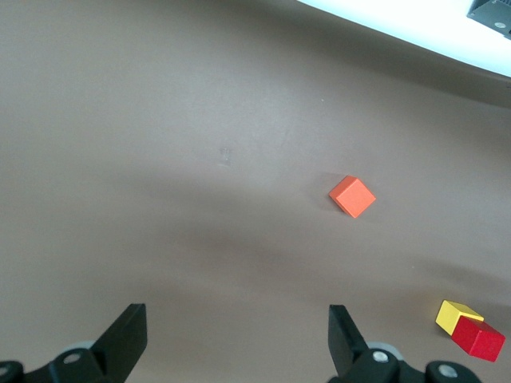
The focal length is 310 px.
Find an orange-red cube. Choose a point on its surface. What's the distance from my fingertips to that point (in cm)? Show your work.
Where the fingertips would meet: at (238, 311), depth ≈ 16.4 cm
Orange-red cube: at (350, 195), depth ≈ 51.8 cm
Ahead = object depth − fingertip depth = 51.8 − 16.4 = 35.4 cm
Right of the fingertips ≈ 16.4 cm
Down from the fingertips ≈ -6.2 cm
Total distance = √(ahead² + right² + down²) = √(35.4² + 16.4² + (-6.2)²) = 39.5 cm
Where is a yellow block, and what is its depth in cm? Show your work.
Pixel: (451, 310)
Edges: (448, 332), (466, 305)
Size in pixels = √((466 − 448)² + (332 − 305)²) = 32 px
Real size ≈ 6.4 cm
Depth = focal length × real size / size in pixels = 310 × 6.4 / 32 = 62.0 cm
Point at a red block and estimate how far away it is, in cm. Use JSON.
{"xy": [476, 337], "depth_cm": 51.9}
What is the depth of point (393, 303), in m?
0.600
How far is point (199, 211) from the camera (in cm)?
55.3
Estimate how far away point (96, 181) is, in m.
0.536
